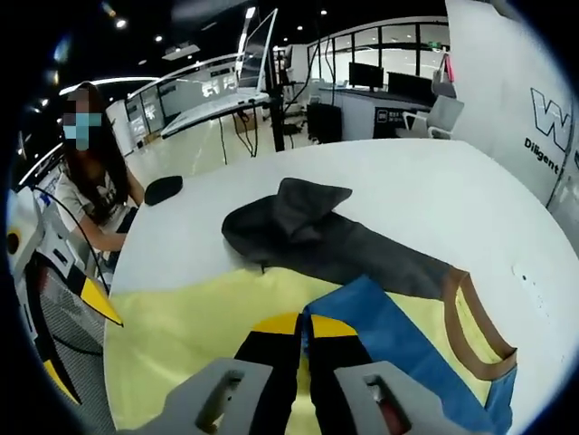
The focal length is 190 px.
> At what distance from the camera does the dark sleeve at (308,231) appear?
20.3 cm from the camera.
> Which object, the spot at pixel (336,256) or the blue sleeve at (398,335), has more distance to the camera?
The spot at pixel (336,256).
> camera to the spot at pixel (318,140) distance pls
Roughly 236.1 cm.
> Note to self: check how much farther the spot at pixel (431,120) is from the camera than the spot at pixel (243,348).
128.8 cm behind.
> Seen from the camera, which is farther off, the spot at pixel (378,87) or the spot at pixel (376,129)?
The spot at pixel (378,87) is farther.
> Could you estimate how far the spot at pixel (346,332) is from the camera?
Roughly 8.4 cm.
